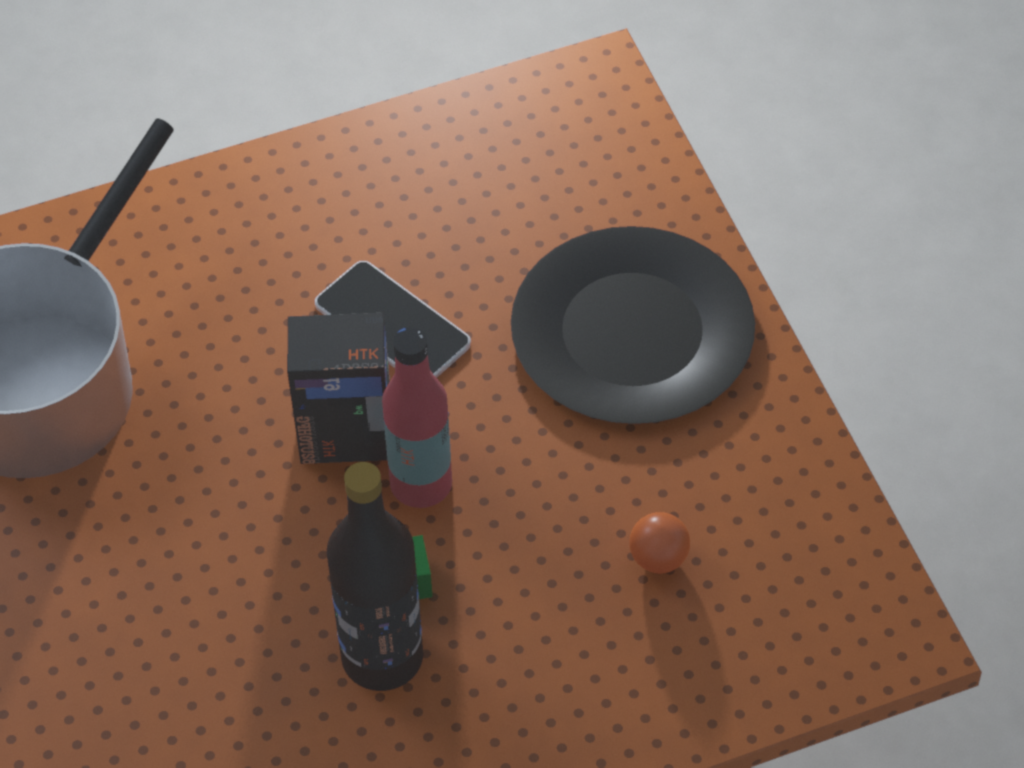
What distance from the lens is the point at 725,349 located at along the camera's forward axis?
2.626 m

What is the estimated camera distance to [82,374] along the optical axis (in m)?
2.628

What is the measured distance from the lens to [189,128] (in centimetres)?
365.3

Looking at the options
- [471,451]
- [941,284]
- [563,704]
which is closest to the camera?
[563,704]

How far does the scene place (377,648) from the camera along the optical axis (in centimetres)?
236.1

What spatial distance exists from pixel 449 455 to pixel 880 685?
17.86 inches

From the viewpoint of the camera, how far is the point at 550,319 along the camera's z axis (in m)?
2.654

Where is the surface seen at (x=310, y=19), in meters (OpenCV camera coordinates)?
(-0.285, -0.516, 3.765)

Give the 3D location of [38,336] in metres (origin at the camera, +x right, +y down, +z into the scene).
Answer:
(-0.473, -0.047, 2.656)

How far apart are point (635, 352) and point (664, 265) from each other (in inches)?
4.31

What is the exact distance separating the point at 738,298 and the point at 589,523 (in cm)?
29.7

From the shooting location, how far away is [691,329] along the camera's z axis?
2.649 m

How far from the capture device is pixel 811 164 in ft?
11.812

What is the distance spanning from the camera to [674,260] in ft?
8.827

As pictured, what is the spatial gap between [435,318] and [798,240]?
991 millimetres

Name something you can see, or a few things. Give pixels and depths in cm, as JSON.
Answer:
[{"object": "bottle", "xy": [416, 425], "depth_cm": 242.4}, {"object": "phone", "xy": [399, 313], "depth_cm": 266.0}]

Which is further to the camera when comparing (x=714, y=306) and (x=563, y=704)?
(x=714, y=306)

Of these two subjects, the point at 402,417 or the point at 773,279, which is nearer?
the point at 402,417
